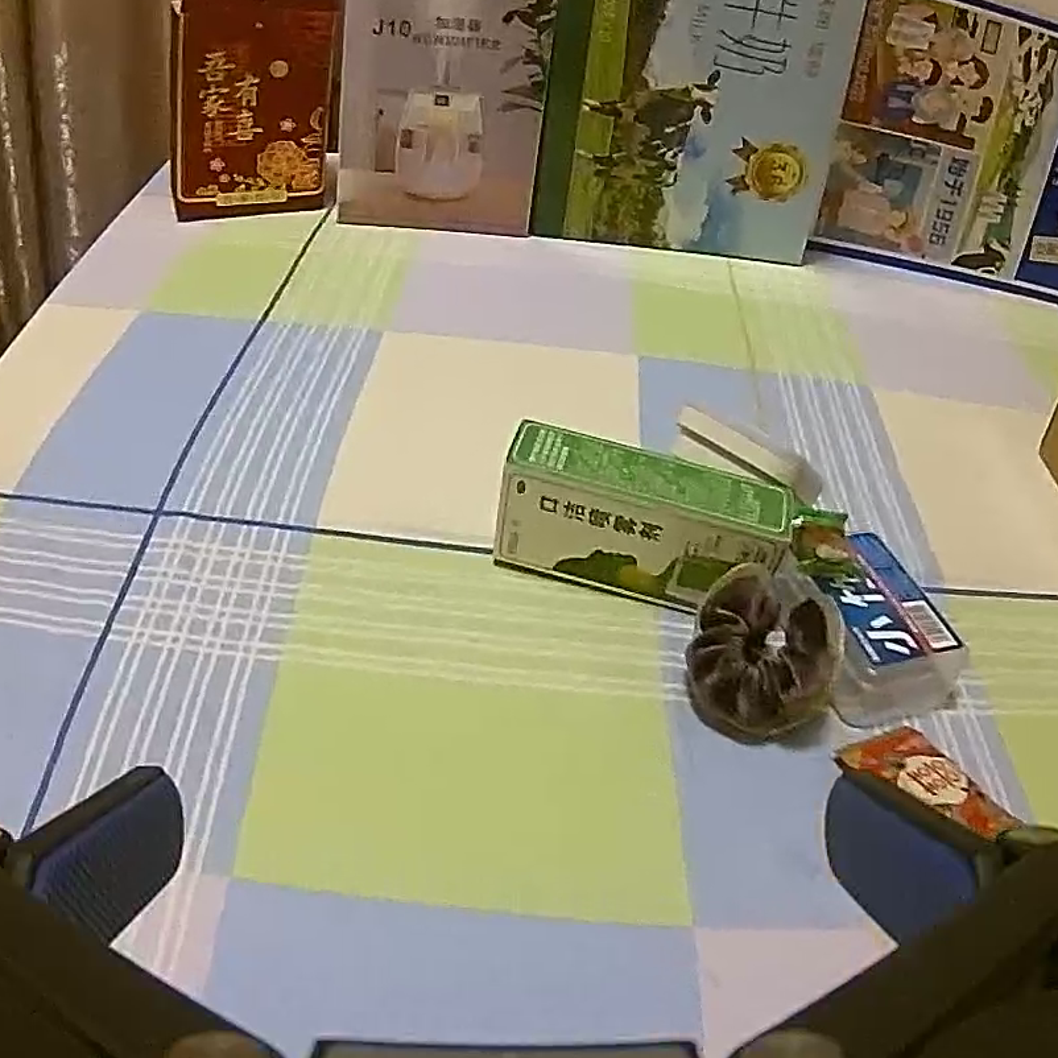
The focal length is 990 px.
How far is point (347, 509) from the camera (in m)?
0.433
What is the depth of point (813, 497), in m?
0.427
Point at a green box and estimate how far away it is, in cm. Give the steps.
Pixel: (623, 519)
Endpoints: (502, 488), (780, 558)
Size in the image = √((780 - 502)² + (558 - 488)²) = 287 px
Real size ≈ 11.2 cm
Depth = focal length · real size / size in the image = 990 · 11.2 / 287 = 38.6 cm
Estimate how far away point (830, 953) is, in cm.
28.8
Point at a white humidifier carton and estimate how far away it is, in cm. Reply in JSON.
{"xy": [439, 31], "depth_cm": 56.3}
